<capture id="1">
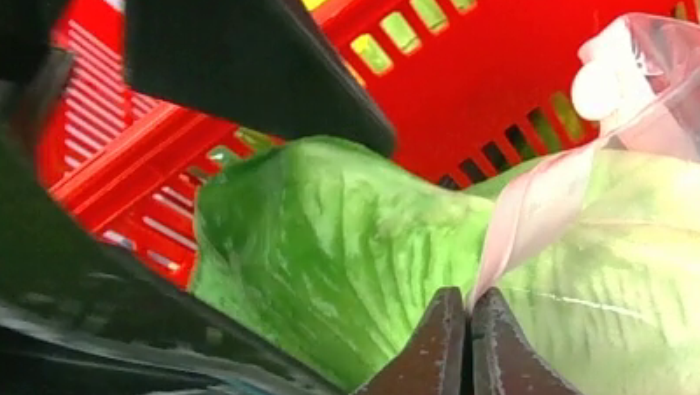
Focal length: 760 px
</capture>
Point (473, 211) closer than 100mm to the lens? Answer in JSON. {"answer": false}
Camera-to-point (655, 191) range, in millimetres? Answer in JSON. {"answer_mm": 164}
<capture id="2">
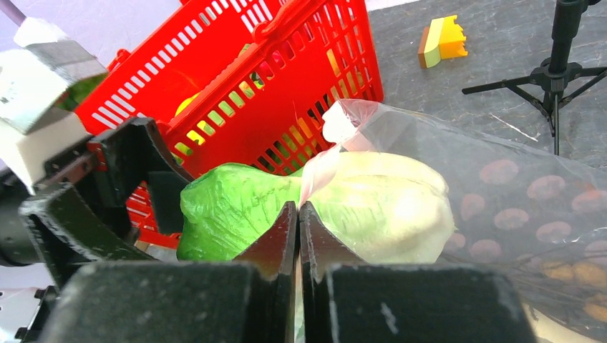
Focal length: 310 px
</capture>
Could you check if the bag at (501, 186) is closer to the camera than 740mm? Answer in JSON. {"answer": true}
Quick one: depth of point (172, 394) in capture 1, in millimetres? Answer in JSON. {"answer_mm": 152}
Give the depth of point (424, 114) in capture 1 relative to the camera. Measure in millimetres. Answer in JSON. {"answer_mm": 367}
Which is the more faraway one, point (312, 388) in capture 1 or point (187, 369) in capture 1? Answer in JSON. {"answer": "point (312, 388) in capture 1"}
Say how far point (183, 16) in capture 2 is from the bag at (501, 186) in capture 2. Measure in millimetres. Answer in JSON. {"answer_mm": 540}
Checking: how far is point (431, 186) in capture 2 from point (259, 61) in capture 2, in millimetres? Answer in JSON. {"answer_mm": 225}
